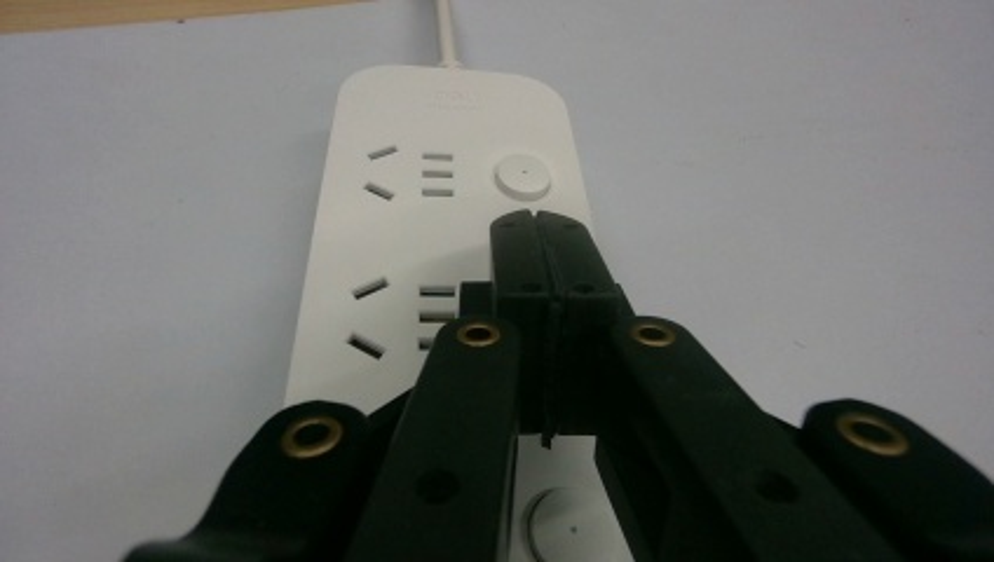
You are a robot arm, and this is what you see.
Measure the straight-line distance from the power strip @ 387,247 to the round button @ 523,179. 1.5 inches
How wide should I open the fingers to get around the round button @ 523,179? 0.6 inches
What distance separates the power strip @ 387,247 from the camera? 4.5 inches
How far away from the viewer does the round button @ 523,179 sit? 5.1 inches
